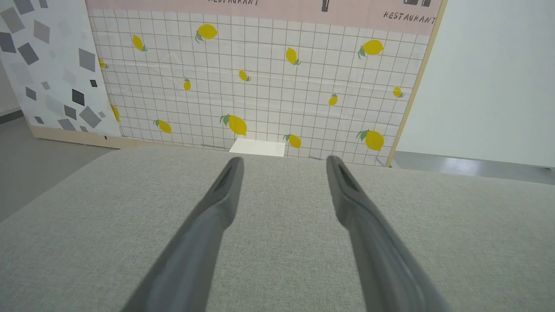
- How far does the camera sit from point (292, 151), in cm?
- 98.2 cm
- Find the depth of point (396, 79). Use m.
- 0.790 m
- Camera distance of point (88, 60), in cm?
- 86.8 cm
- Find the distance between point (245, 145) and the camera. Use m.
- 0.924 m
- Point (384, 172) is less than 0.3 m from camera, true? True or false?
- false
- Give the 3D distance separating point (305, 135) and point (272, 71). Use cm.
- 30.6 cm
